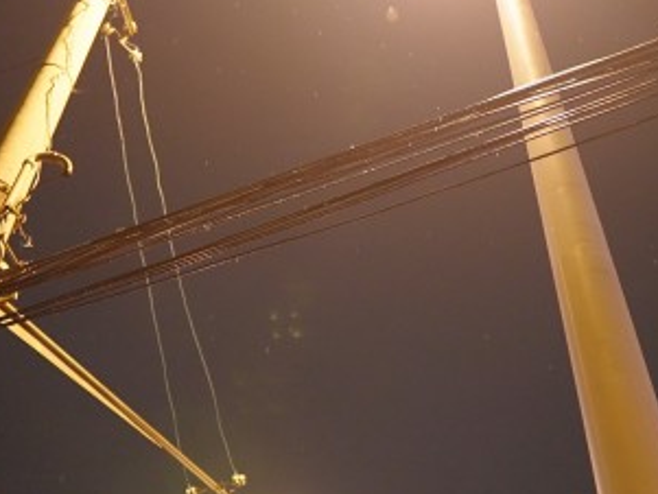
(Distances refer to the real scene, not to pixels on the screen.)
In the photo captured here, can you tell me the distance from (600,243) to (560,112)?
2.32 ft

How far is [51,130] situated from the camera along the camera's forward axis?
4699mm

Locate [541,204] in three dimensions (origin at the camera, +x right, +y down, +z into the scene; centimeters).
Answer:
(97, -20, 351)

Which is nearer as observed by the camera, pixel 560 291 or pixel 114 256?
pixel 560 291

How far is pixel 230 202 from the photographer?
3726 millimetres

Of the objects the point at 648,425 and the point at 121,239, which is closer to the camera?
the point at 648,425

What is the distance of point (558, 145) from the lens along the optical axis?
144 inches

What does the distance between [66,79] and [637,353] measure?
149 inches

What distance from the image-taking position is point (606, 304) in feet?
9.84

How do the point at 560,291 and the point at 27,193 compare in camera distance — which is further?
the point at 27,193

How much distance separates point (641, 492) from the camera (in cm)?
241

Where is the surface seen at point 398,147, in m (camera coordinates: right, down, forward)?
(0.33, -0.48, 3.63)

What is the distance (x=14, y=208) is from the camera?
4.19m

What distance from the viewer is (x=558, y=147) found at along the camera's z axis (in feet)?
11.9

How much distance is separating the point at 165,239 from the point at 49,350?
2.78ft

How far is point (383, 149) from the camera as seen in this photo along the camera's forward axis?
142 inches

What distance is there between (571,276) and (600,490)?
884 mm

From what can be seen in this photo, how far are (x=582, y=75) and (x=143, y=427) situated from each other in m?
2.89

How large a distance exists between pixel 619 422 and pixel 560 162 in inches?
54.9

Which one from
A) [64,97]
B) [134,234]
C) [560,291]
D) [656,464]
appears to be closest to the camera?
[656,464]

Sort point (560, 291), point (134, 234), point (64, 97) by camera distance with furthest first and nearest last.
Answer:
point (64, 97) > point (134, 234) > point (560, 291)

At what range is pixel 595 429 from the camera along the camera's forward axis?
266 centimetres

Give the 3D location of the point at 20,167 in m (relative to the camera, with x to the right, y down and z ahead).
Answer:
(-1.74, -0.46, 4.36)
